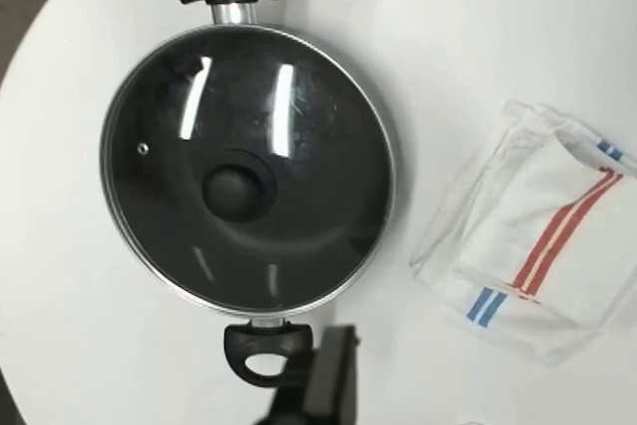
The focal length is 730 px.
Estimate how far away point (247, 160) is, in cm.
55.4
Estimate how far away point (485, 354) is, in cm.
75.8
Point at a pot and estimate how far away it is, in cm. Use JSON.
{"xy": [249, 166], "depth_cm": 55.3}
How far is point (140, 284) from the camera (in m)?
0.77
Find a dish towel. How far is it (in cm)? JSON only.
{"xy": [562, 227], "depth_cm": 65.9}
